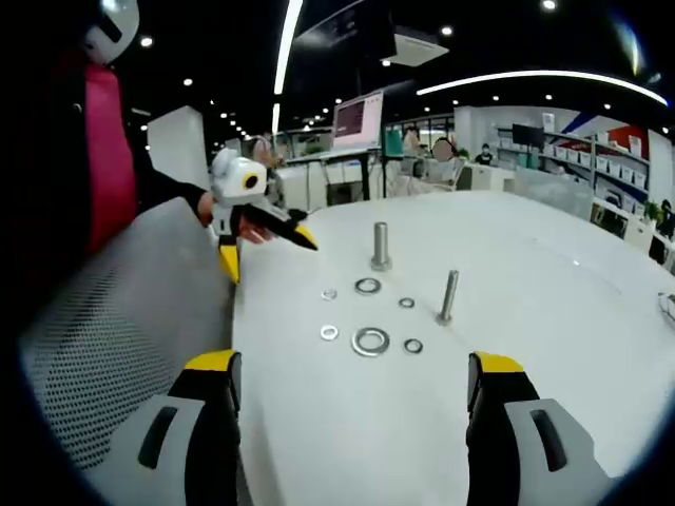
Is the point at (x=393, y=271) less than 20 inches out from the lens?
yes
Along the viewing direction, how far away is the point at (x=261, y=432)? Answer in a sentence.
It's 4.7 inches away.
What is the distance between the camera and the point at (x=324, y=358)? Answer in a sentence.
I'd estimate 7.4 inches.
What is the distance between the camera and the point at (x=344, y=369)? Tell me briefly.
About 6.9 inches from the camera.
